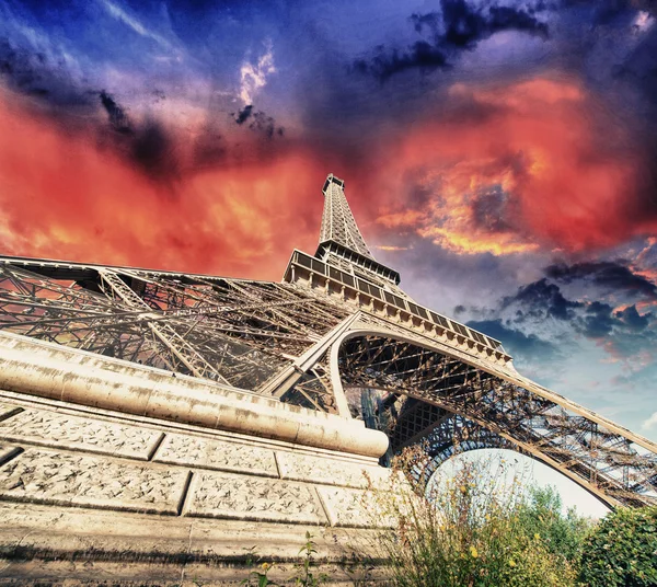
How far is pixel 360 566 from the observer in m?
1.91

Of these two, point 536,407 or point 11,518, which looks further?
point 536,407

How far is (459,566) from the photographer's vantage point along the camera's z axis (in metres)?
2.21

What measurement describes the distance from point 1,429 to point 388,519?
284 centimetres

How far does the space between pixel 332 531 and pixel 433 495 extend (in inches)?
55.8

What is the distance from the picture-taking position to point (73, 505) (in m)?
1.46

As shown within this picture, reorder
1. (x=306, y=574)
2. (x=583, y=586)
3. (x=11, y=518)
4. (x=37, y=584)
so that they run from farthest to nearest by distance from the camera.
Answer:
1. (x=583, y=586)
2. (x=306, y=574)
3. (x=11, y=518)
4. (x=37, y=584)

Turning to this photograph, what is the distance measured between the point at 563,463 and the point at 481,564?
16707mm

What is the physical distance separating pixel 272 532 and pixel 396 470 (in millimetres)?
1793

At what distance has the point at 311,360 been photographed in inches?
199

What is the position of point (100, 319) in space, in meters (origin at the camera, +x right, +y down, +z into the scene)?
(-3.81, 0.43, 4.86)

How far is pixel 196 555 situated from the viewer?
1408 millimetres

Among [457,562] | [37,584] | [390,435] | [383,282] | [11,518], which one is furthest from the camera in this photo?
[383,282]

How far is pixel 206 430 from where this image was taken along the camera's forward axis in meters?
2.56

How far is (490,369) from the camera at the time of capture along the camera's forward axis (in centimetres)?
1498

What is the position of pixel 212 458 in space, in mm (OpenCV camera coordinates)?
(-895, 1277, 2254)

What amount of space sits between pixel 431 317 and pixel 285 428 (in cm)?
1867

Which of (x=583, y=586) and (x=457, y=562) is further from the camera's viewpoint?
(x=583, y=586)

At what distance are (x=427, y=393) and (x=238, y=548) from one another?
16380 millimetres

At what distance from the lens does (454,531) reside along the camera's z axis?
2.46 metres

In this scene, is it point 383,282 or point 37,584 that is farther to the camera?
point 383,282

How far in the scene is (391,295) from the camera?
771 inches

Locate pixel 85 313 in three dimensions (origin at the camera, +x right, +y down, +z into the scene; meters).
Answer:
(-3.57, 0.30, 4.28)
